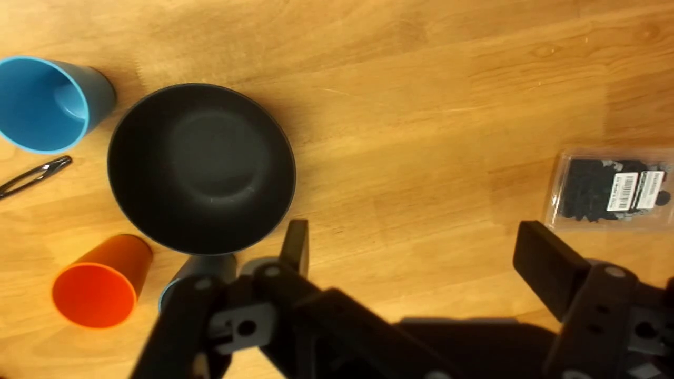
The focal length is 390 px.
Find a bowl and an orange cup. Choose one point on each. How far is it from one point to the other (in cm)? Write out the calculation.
Bowl: pixel (200, 168), depth ~ 42.2 cm
Orange cup: pixel (103, 281), depth ~ 43.4 cm
Difference across the image ~ 16.9 cm
Depth difference = 43.4 - 42.2 = 1.2 cm
Distance = sqrt(difference across the image**2 + depth difference**2) = sqrt(16.9**2 + 1.2**2) = 16.9 cm
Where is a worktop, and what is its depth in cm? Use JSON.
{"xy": [420, 106], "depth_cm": 43.2}
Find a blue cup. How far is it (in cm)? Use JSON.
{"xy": [57, 103], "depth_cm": 38.2}
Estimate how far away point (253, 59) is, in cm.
39.4
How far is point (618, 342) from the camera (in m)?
0.081
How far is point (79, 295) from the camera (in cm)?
39.9
